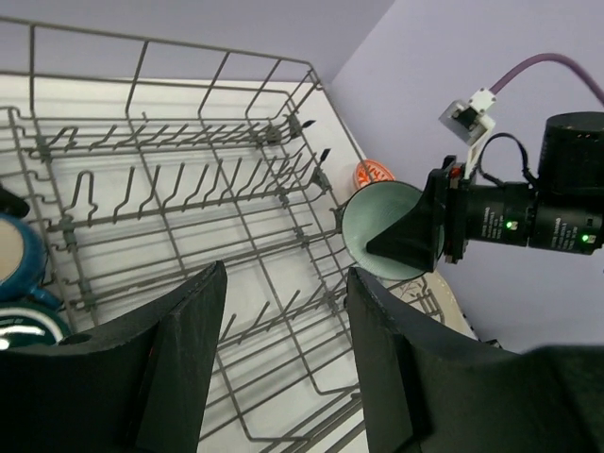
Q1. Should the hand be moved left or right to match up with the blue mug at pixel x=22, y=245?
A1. left

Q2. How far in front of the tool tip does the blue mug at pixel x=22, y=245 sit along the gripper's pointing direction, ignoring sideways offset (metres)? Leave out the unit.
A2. 0.099

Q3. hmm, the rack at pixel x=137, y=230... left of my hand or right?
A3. left

